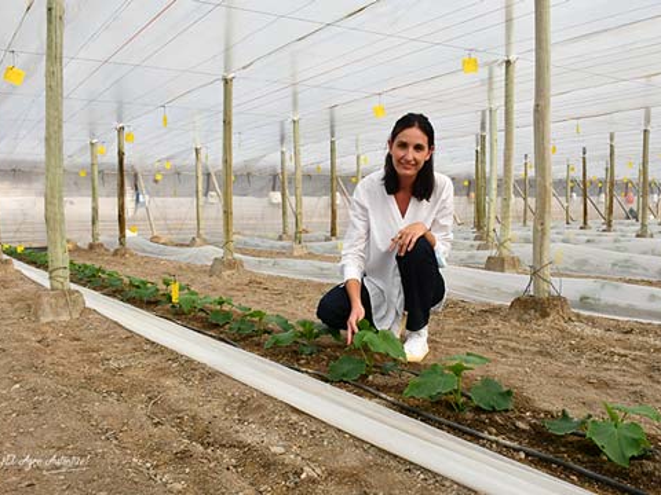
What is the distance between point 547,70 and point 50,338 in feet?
10.9

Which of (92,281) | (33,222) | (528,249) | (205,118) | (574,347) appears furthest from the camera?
(33,222)

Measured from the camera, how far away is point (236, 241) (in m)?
12.2

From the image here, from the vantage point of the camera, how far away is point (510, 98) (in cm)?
522

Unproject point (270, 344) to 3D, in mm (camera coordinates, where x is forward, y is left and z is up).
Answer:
(2408, 263, -429)

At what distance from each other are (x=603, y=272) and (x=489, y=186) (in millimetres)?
2138

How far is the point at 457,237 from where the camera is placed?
1133cm

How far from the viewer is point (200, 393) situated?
2051mm

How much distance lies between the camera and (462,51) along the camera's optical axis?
5412mm

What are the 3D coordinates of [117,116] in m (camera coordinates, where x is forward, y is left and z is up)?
(8.70, 3.34, 2.07)

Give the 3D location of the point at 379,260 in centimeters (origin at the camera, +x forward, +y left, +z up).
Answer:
(232, -21, -6)

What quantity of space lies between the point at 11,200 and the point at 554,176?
18077 mm

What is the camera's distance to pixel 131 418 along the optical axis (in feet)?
5.94

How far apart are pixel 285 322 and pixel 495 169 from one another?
558cm

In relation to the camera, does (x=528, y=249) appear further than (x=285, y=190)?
No

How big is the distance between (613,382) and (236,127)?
28.7 feet

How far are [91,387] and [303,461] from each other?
3.69 ft

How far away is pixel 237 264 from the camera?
653 cm

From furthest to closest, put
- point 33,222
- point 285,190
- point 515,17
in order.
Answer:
1. point 33,222
2. point 285,190
3. point 515,17

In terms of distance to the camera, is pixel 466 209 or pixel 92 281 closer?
pixel 92 281

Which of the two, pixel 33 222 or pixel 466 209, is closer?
pixel 33 222

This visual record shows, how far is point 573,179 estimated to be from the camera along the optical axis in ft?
73.8

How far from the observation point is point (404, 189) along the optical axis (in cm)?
226
